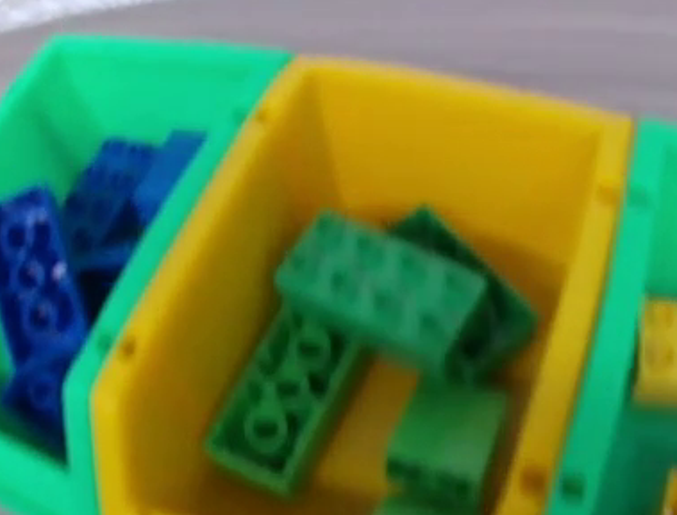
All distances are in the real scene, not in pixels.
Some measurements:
| distance from the spot at pixel (642,342) to the spot at pixel (134,401) | 0.16m |
| lens-to-spot at pixel (29,102) distance | 0.29m |
| the spot at pixel (563,251) camera distance | 0.27m |
